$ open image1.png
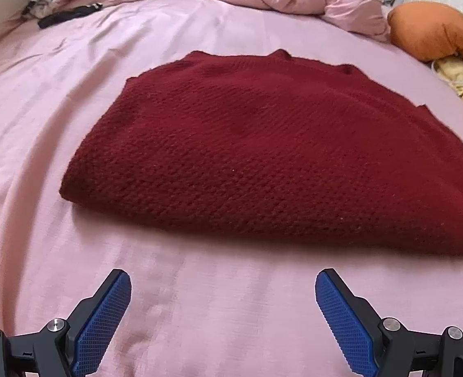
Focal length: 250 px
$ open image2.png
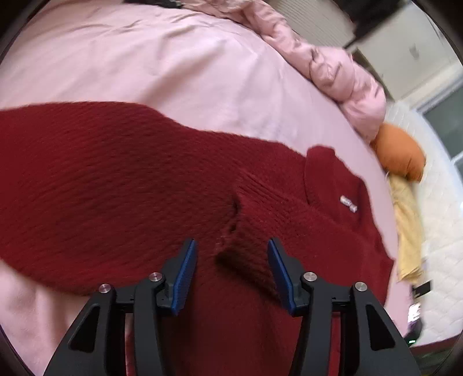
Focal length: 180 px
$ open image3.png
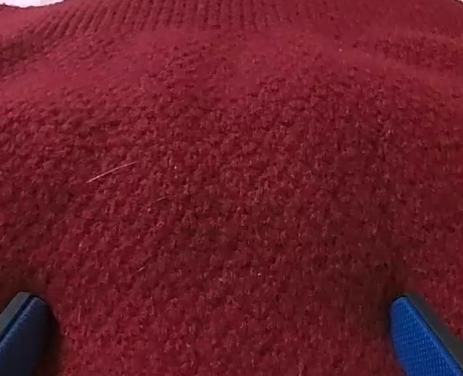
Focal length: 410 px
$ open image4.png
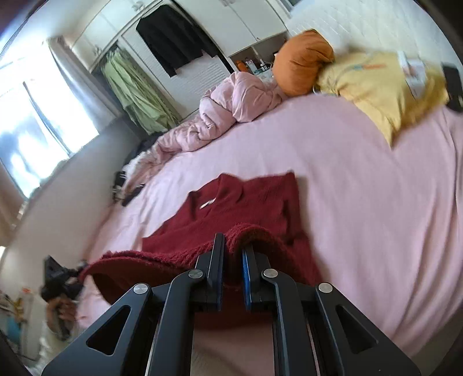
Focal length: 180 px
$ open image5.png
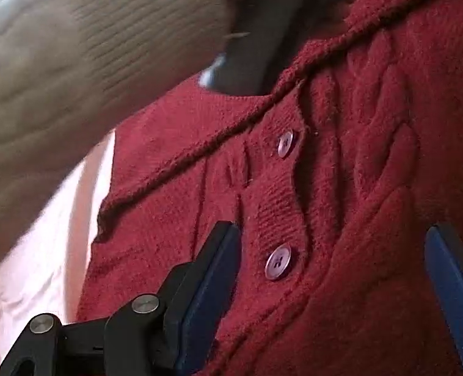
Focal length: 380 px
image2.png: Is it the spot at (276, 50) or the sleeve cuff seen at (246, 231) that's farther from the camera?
spot at (276, 50)
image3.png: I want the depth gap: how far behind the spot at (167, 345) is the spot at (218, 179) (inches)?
0.9
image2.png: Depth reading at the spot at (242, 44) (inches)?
13.8
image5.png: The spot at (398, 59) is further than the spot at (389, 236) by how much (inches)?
2.6
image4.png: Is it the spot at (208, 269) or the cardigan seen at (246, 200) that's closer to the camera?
spot at (208, 269)
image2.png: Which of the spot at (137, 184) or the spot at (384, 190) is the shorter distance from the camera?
spot at (137, 184)
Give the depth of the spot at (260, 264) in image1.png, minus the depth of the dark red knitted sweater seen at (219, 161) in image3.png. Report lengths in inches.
2.5
